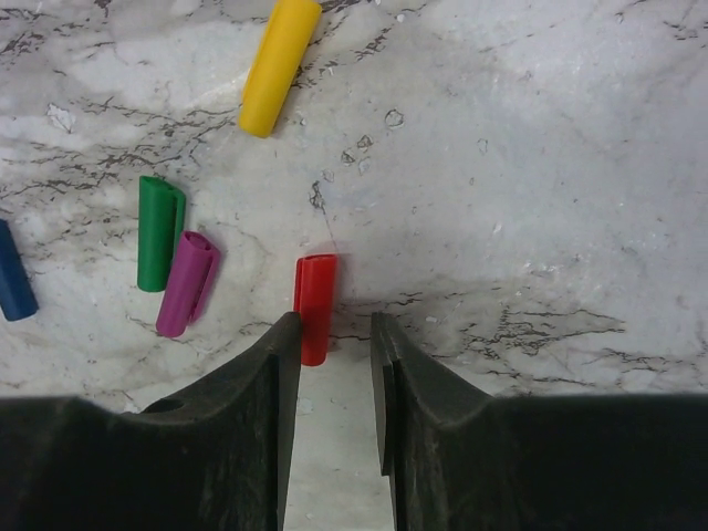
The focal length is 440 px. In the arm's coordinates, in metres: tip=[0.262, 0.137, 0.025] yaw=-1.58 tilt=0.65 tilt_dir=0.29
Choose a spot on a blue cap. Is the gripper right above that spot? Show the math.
Blue cap: pixel (18, 303)
Where the gripper would land: (342, 310)
Error right in the picture: about -0.135 m
Error up in the picture: about -0.003 m
Picture right, in the arm's axes = (cos(yaw), sin(yaw)) = (cos(-1.58), sin(-1.58)) = (-0.009, -1.000)
Picture up, in the arm's axes = (-sin(yaw), cos(yaw)) = (1.000, -0.009)
Move = error right * picture right + error up * picture up = -0.135 * (-0.009, -1.000) + (-0.003) * (1.000, -0.009) = (-0.002, 0.135) m
Target = tip + move = (0.262, 0.137) + (-0.002, 0.135) = (0.260, 0.272) m
Distance to move = sqrt((-0.002)^2 + 0.135^2) = 0.135 m
Lined up (within 0.02 m)? 0.135 >= 0.02, so no
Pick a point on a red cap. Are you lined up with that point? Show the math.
Red cap: pixel (315, 276)
Where the gripper would land: (342, 310)
Error right in the picture: about -0.007 m
Error up in the picture: about 0.016 m
Picture right, in the arm's axes = (cos(yaw), sin(yaw)) = (cos(-1.58), sin(-1.58)) = (-0.009, -1.000)
Picture up, in the arm's axes = (-sin(yaw), cos(yaw)) = (1.000, -0.009)
Move = error right * picture right + error up * picture up = -0.007 * (-0.009, -1.000) + 0.016 * (1.000, -0.009) = (0.016, 0.007) m
Target = tip + move = (0.262, 0.137) + (0.016, 0.007) = (0.278, 0.144) m
Distance to move = sqrt(0.016^2 + 0.007^2) = 0.017 m
Lined up (within 0.02 m)? 0.017 < 0.02, so yes
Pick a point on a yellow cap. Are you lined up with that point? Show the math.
Yellow cap: pixel (291, 27)
Where the gripper would land: (342, 310)
Error right in the picture: about -0.012 m
Error up in the picture: about 0.091 m
Picture right, in the arm's axes = (cos(yaw), sin(yaw)) = (cos(-1.58), sin(-1.58)) = (-0.009, -1.000)
Picture up, in the arm's axes = (-sin(yaw), cos(yaw)) = (1.000, -0.009)
Move = error right * picture right + error up * picture up = -0.012 * (-0.009, -1.000) + 0.091 * (1.000, -0.009) = (0.091, 0.011) m
Target = tip + move = (0.262, 0.137) + (0.091, 0.011) = (0.353, 0.148) m
Distance to move = sqrt(0.091^2 + 0.011^2) = 0.092 m
Lined up (within 0.02 m)? 0.092 >= 0.02, so no
